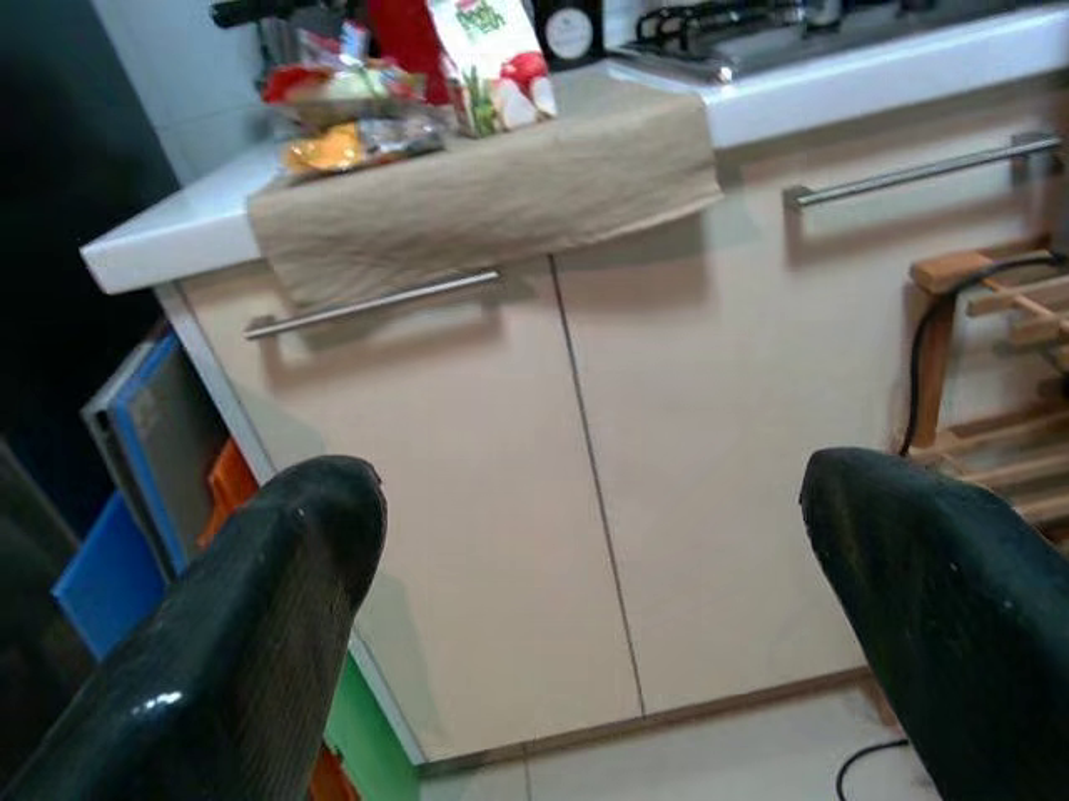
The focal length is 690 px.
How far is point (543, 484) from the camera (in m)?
0.65
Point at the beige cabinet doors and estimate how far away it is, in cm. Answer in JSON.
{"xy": [668, 419], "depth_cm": 62.7}
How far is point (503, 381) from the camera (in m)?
0.59
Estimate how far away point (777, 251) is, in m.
0.55
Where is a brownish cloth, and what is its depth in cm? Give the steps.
Position in the image: (486, 191)
Endpoints: (261, 255), (706, 121)
Apparent span = √((706 - 261)² + (255 - 121)²) = 465 px
Actual span ≈ 32.8 cm
Distance from the camera = focal length · actual span / apparent span = 690 · 32.8 / 465 = 48.7 cm
